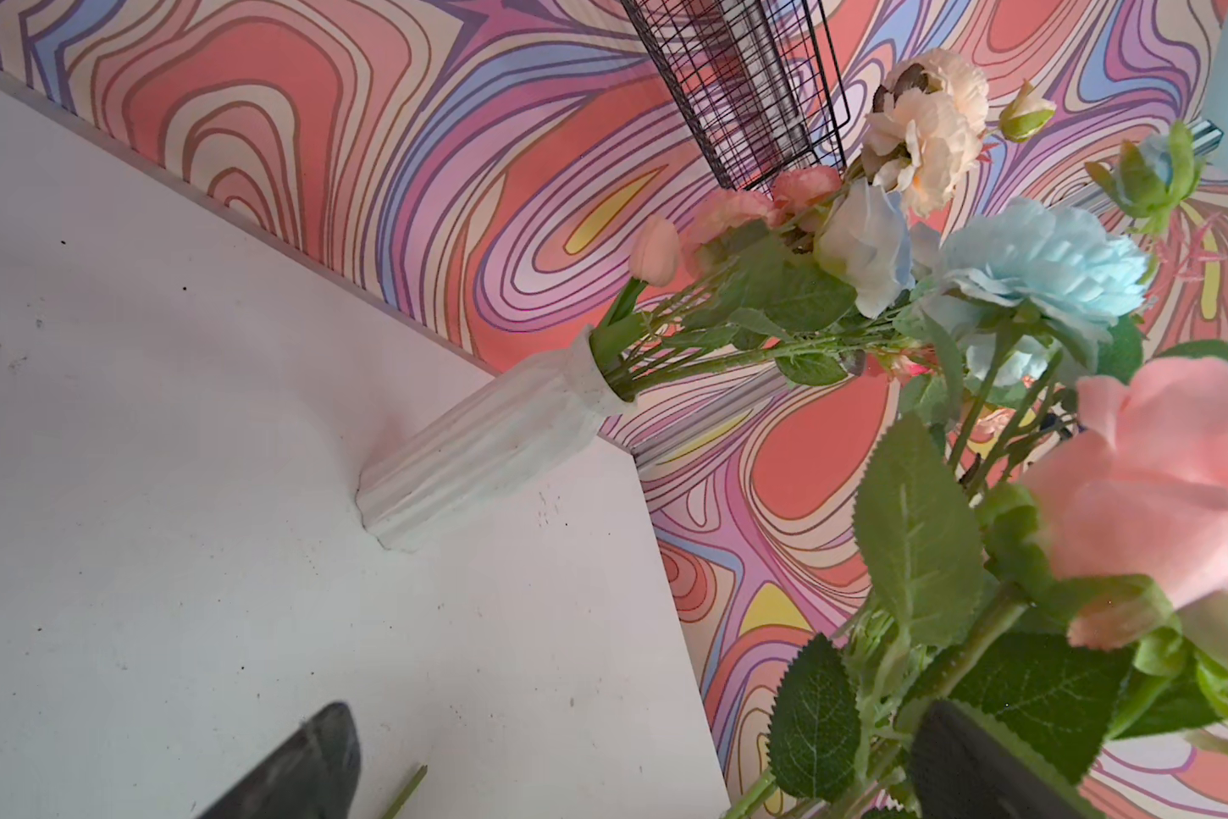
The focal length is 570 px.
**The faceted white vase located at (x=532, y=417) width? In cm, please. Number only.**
7.5

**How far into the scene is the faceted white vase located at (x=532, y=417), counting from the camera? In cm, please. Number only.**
40.9

